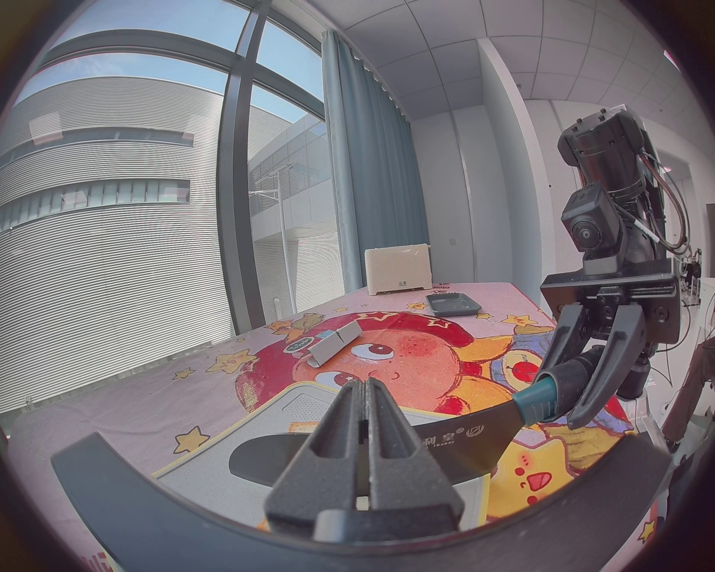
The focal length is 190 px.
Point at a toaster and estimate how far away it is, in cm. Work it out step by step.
Position in the image: (399, 268)
Opposite edges: (366, 272), (430, 266)
Size in pixels = sqrt((430 - 366)^2 + (272 - 266)^2) = 64 px
Physical size ≈ 23.3 cm
Depth = focal length * physical size / size in pixels = 190 * 23.3 / 64 = 69.2 cm
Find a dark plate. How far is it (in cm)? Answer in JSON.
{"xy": [454, 304], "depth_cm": 44.2}
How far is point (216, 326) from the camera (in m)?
0.69
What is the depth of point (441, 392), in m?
0.17
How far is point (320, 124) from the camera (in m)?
1.16
